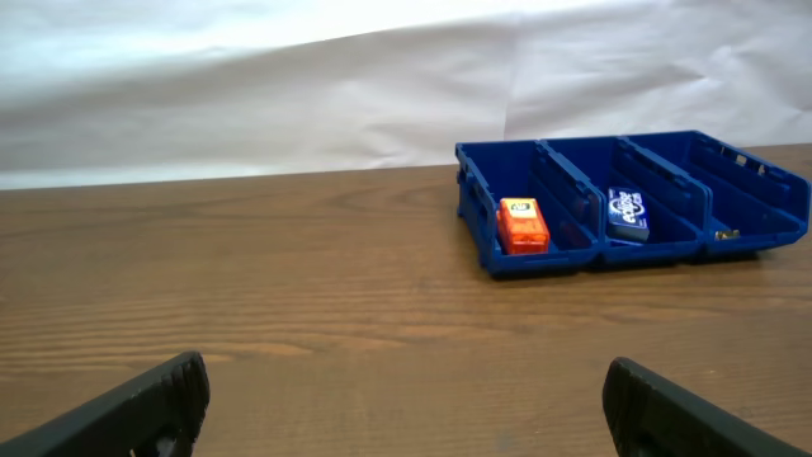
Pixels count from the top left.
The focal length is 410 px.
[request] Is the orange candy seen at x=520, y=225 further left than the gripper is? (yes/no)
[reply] No.
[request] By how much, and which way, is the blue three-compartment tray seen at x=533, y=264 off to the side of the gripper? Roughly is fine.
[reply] Estimate: 11 centimetres to the right.
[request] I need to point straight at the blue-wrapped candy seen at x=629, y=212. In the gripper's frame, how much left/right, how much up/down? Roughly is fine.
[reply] Go 20 centimetres to the right and 9 centimetres down.
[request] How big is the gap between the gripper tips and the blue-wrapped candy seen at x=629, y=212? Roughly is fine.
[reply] roughly 38 centimetres
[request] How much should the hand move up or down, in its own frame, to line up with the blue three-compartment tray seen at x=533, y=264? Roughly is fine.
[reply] Go 12 centimetres down.
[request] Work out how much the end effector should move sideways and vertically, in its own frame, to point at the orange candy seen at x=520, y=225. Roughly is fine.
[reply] To center the orange candy seen at x=520, y=225 on the tool axis, the gripper moves 10 centimetres to the right and 9 centimetres down.
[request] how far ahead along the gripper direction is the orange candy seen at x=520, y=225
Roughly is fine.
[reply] 28 centimetres more.
